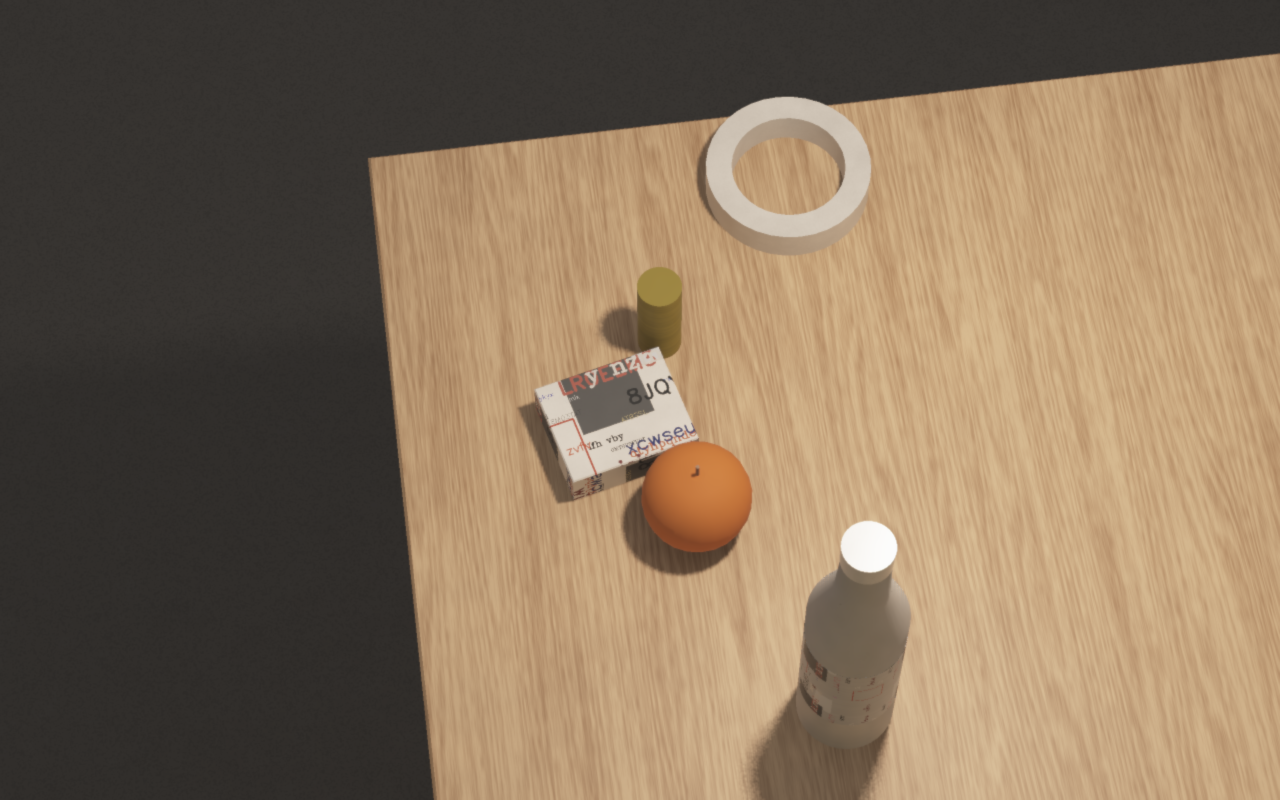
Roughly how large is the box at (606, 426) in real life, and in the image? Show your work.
Actual size ~ 8.8 cm
Opposite edges: (552, 446), (681, 399)
Apparent size = sqrt((681 - 552)**2 + (446 - 399)**2) = 137 px
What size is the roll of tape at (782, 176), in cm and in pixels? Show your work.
Actual size ~ 10.8 cm
Opposite edges: (706, 176), (869, 176)
Apparent size = 869 - 706 = 163 px
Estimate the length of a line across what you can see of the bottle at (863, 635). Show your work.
Actual size ~ 5.8 cm
Opposite edges: (804, 628), (906, 641)
Apparent size = sqrt((906 - 804)**2 + (641 - 628)**2) = 103 px
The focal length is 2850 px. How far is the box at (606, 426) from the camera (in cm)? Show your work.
Distance from the camera = focal length * actual size / apparent size = 2850 * 8.8 / 137 = 183.1 cm
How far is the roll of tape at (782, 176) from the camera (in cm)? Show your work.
Distance from the camera = focal length * actual size / apparent size = 2850 * 10.8 / 163 = 188.8 cm
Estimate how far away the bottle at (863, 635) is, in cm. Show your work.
Distance from the camera = focal length * actual size / apparent size = 2850 * 5.8 / 103 = 160.5 cm
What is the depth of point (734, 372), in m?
1.853
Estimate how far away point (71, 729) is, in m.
2.629
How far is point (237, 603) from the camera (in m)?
2.686
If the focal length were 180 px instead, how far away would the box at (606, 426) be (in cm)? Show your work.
Distance from the camera = focal length * actual size / apparent size = 180 * 8.8 / 137 = 11.6 cm
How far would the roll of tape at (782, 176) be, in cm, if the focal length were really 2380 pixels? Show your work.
Distance from the camera = focal length * actual size / apparent size = 2380 * 10.8 / 163 = 157.7 cm
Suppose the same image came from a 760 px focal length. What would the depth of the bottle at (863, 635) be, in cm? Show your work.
Distance from the camera = focal length * actual size / apparent size = 760 * 5.8 / 103 = 42.8 cm
